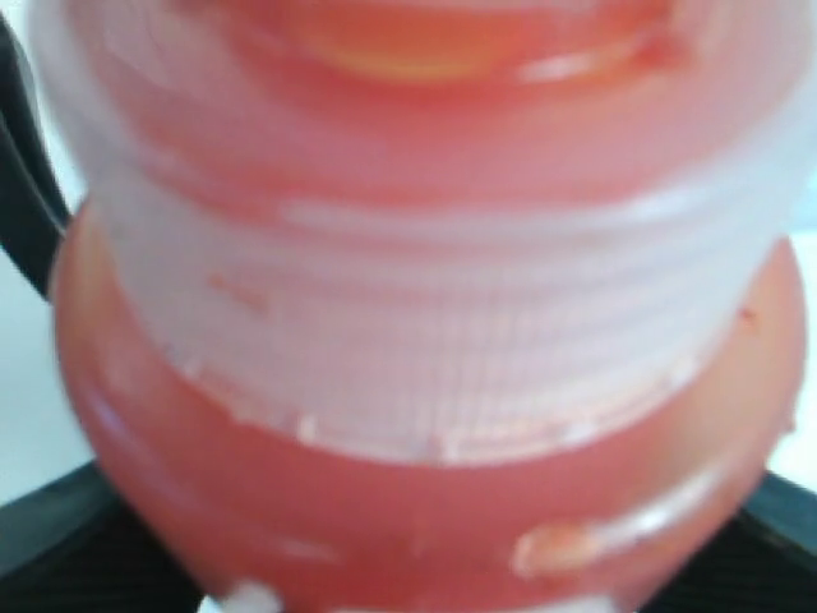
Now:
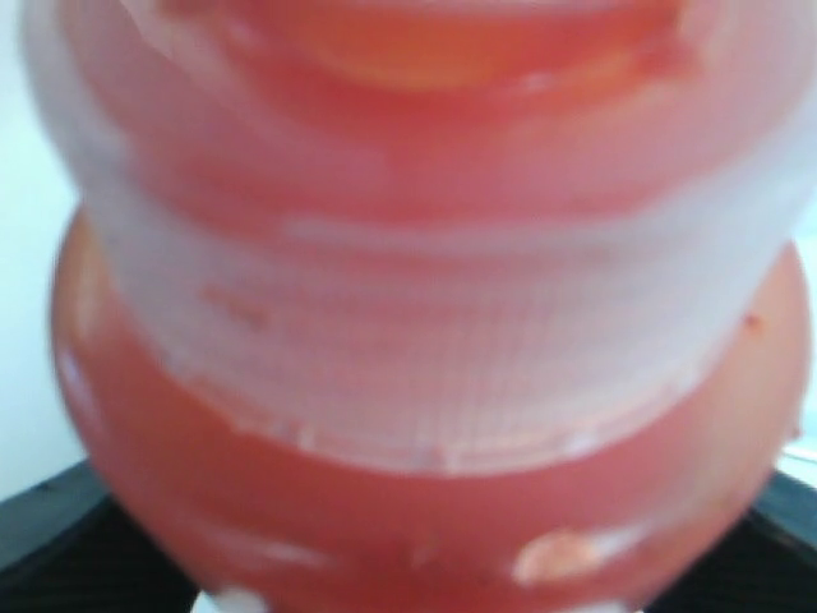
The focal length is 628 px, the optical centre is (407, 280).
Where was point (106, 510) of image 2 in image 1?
on the gripper
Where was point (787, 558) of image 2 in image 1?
on the gripper
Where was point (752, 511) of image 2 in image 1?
on the gripper
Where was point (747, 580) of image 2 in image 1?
on the gripper
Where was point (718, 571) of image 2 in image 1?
on the gripper
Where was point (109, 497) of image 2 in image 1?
on the gripper
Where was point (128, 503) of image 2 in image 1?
on the gripper
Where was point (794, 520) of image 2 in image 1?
on the gripper
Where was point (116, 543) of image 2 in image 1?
on the gripper
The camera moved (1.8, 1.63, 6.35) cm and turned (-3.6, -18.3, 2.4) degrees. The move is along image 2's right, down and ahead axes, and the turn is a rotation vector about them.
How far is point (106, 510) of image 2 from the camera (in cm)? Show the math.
Same point in image 1: it moves with the camera, so can't triangulate
Depth: about 7.2 cm
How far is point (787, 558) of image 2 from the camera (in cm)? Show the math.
Same point in image 1: it moves with the camera, so can't triangulate
Depth: about 6.0 cm
